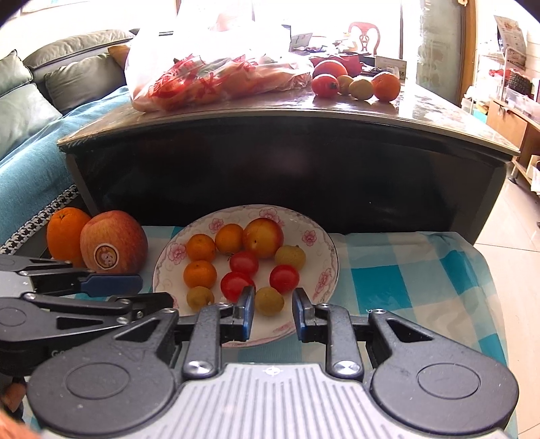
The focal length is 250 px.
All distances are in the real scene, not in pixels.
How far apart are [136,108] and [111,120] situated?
7.6cm

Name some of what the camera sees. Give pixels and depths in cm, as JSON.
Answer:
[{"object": "stickered apple", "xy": [113, 241], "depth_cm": 22.3}, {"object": "large orange", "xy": [64, 230], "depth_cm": 22.8}, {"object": "dark coffee table", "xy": [304, 162], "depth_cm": 25.1}, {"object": "floral plate", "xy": [314, 236], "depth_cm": 26.4}]

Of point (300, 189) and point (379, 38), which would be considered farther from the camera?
point (379, 38)

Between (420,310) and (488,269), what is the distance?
0.11m

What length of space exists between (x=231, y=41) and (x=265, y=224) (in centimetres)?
24.0

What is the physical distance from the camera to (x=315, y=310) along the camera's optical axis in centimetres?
10.5

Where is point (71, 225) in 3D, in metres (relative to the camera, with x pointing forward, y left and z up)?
(0.234, 0.247, 0.012)

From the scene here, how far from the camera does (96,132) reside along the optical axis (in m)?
0.25

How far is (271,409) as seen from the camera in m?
0.04

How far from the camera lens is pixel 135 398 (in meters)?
0.04

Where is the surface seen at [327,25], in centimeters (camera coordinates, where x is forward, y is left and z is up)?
(194.4, -57.9, 224.0)

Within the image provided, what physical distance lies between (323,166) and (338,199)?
4.5cm

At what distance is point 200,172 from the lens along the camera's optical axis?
0.925ft

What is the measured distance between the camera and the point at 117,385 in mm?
43

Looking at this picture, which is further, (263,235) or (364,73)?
(364,73)

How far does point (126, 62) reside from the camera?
23.4 cm

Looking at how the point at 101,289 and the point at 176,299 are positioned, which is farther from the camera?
the point at 176,299

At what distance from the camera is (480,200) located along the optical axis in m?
0.23
